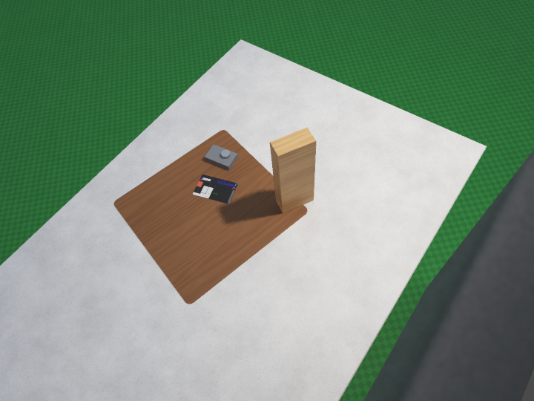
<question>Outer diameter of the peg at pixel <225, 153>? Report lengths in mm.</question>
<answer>20 mm</answer>
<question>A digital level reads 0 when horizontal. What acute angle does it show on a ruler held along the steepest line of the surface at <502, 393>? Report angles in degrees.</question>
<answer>90 degrees</answer>
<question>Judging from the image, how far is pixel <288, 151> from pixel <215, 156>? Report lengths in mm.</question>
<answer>280 mm</answer>
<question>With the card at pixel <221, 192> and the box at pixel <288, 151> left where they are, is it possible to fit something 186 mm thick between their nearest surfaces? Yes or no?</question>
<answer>no</answer>
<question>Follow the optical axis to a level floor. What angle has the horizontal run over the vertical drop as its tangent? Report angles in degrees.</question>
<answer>31 degrees</answer>
